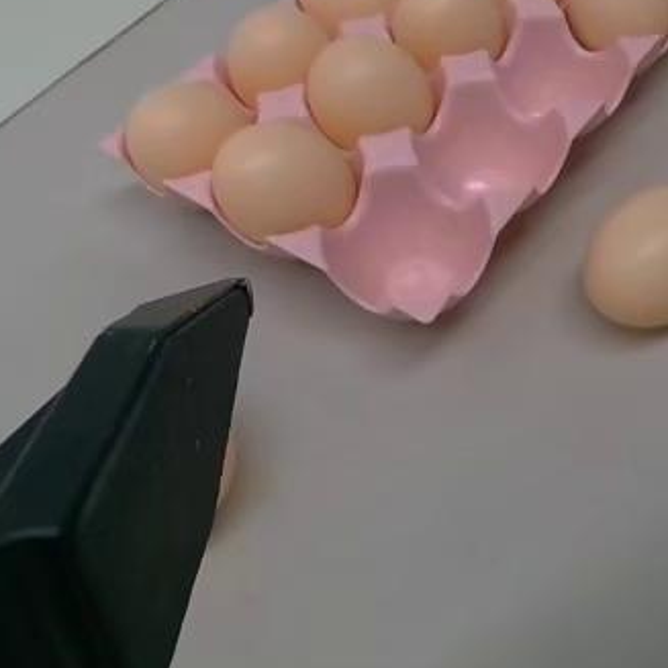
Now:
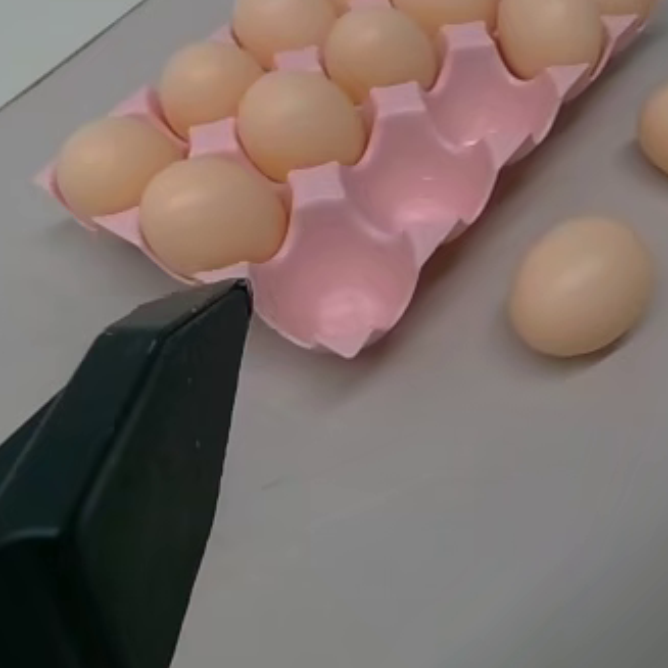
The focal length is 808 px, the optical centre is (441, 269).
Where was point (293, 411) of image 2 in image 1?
[362, 377]
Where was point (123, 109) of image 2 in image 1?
[190, 75]
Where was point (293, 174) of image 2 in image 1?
[363, 140]
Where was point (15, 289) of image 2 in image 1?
[84, 252]
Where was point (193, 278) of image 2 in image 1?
[262, 243]
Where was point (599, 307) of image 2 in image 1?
out of view
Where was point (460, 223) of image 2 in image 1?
[534, 192]
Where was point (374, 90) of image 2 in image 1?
[444, 58]
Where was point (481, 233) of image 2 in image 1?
[555, 202]
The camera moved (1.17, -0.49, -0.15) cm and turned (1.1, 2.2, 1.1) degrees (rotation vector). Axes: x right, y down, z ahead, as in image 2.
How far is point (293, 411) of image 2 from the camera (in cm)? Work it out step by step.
Match in image 1: (362, 377)
Lens distortion: small
Corrected for the turn = (362, 377) rotated by (-1.1, -2.2, -1.1) degrees = (333, 395)
Shift in x = 333 − 293 = 40 px
Pixels from centre = 333 − 441 = -108 px
Depth = (focal length × move right − pixels from centre × move ahead) / shift = (808 × 1.17 − (-108) × (-0.15)) / 40 = (945.36 − 16.2) / 40 = 929.16 / 40 = 23.2 cm
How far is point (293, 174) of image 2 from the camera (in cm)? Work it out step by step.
Match in image 1: (363, 140)
Lens distortion: small
Corrected for the turn = (363, 140) rotated by (-1.1, -2.2, -1.1) degrees = (330, 157)
Shift in x = 330 − 293 = 37 px
Pixels from centre = 330 − 441 = -111 px
Depth = (focal length × move right − pixels from centre × move ahead) / shift = (808 × 1.17 − (-111) × (-0.15)) / 37 = (945.36 − 16.65) / 37 = 928.71 / 37 = 25.1 cm
